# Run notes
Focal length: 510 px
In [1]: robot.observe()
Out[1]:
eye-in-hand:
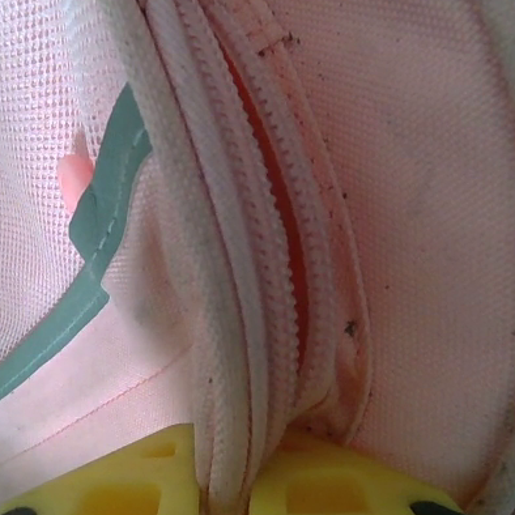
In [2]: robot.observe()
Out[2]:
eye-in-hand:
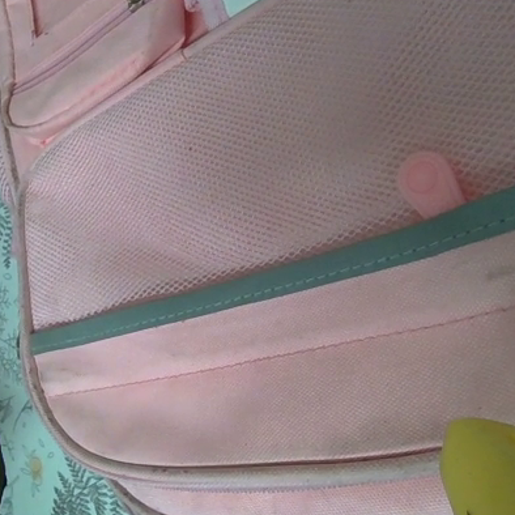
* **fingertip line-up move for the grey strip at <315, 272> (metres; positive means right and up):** 0.03, 0.01
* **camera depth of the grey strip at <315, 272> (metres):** 0.14
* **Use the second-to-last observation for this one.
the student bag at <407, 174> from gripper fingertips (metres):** 0.06
